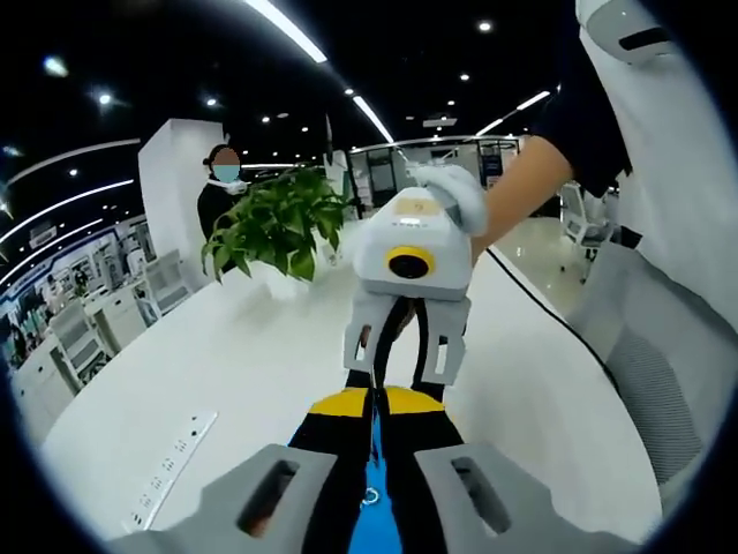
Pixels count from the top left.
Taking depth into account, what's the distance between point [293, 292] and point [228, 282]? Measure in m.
~0.469 m

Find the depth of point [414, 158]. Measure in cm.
~519.6 cm

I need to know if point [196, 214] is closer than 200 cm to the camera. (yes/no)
No

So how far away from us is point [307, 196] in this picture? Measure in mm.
~560 mm

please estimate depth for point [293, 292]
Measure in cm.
~63.0 cm

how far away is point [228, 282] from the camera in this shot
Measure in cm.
~89.0 cm

